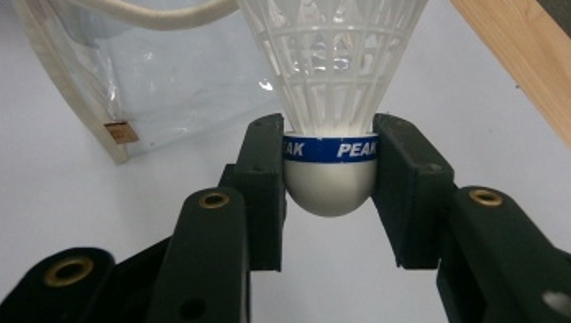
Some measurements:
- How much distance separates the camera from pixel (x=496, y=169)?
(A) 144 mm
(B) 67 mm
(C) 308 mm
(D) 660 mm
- (C) 308 mm
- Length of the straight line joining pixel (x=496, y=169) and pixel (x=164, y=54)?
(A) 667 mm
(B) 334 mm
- (B) 334 mm
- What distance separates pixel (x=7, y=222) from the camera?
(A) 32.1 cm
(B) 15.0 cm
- (A) 32.1 cm
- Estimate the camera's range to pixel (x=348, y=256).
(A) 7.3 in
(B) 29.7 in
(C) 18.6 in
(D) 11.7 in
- (D) 11.7 in
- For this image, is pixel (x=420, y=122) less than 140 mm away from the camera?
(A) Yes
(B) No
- (B) No
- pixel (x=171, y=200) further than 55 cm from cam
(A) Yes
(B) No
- (B) No
